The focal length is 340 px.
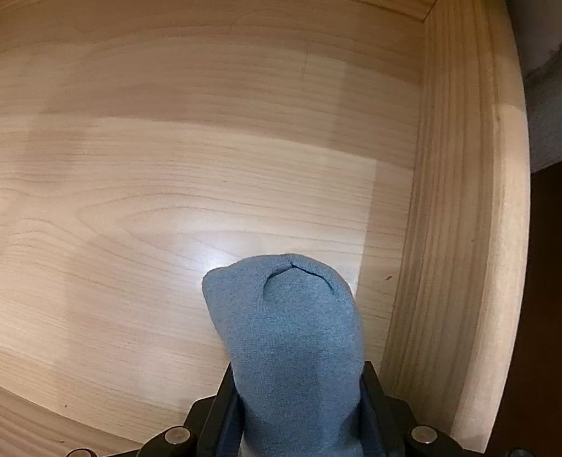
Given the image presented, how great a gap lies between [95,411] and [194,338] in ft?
0.199

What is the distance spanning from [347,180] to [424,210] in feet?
0.108

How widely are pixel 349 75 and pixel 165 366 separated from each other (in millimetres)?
148

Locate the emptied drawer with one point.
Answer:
[456, 186]

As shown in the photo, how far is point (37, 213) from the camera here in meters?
0.127

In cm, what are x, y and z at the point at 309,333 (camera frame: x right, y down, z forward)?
(0.7, 2.7, 8.3)

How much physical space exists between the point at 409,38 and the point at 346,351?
15.7cm

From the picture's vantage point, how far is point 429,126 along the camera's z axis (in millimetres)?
131

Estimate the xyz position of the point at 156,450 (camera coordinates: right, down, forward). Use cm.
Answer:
(-2.8, 4.6, 5.8)

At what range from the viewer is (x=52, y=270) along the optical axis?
124mm

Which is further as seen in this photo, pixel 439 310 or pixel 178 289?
pixel 178 289

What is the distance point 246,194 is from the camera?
0.436ft

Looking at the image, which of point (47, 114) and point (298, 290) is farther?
point (47, 114)

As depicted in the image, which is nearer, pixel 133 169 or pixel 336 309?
pixel 336 309

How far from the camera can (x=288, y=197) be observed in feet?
0.437

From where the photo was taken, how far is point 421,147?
0.135 metres

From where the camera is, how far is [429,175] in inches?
4.90

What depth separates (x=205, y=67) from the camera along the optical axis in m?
0.142
